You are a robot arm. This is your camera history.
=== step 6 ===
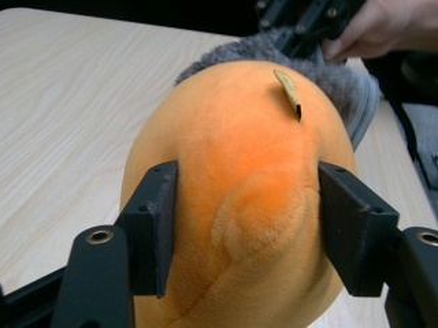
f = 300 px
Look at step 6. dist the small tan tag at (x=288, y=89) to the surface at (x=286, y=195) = 4 cm
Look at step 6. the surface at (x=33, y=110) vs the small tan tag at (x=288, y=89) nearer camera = The small tan tag at (x=288, y=89)
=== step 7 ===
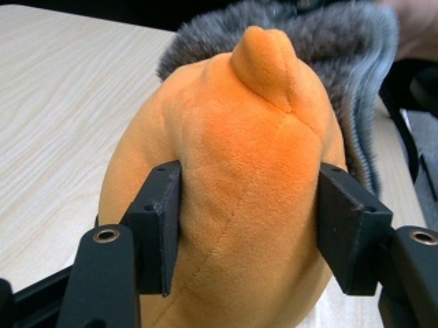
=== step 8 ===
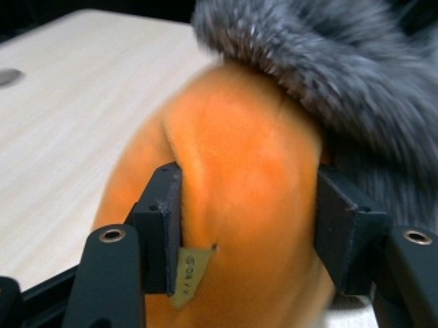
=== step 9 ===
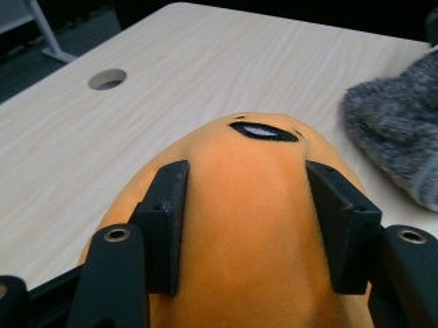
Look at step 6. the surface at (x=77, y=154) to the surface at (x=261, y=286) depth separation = 17 cm
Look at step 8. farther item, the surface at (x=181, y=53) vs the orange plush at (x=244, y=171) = The surface at (x=181, y=53)
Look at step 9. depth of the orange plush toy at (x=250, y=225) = 8 cm
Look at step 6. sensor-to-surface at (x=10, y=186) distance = 22 cm
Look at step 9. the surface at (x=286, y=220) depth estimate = 9 cm
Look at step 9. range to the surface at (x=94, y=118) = 33 cm
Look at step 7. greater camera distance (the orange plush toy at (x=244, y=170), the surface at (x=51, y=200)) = The surface at (x=51, y=200)
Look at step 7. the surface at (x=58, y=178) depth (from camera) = 23 cm
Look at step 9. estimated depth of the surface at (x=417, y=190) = 21 cm
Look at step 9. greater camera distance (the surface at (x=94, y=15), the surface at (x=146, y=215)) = The surface at (x=94, y=15)
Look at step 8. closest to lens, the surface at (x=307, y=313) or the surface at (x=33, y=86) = The surface at (x=307, y=313)
